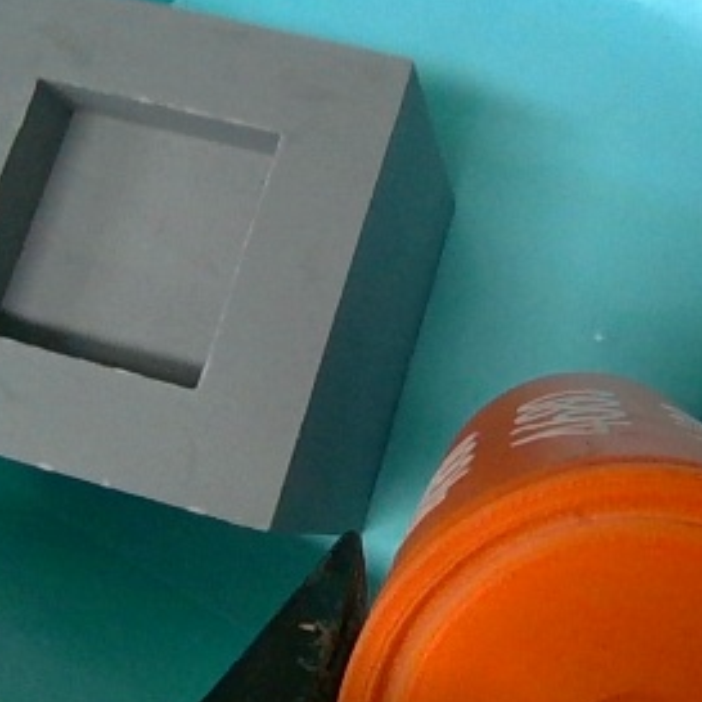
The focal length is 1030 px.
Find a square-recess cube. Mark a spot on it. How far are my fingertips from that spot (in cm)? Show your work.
Where the fingertips would meet: pixel (579, 564), depth: about 10.0 cm
Square-recess cube: pixel (145, 276), depth: about 19.2 cm
Forward = object depth - fingertip depth = 19.2 - 10.0 = 9.2 cm
Right of the fingertips: about -7.4 cm
Down from the fingertips: about -3.3 cm
Straight-line distance = sqrt(forward^2 + right^2 + down^2) = sqrt(9.2^2 + (-7.4)^2 + (-3.3)^2) = 12.3 cm
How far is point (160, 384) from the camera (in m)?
0.176
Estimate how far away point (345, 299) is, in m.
0.181
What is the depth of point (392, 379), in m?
0.240
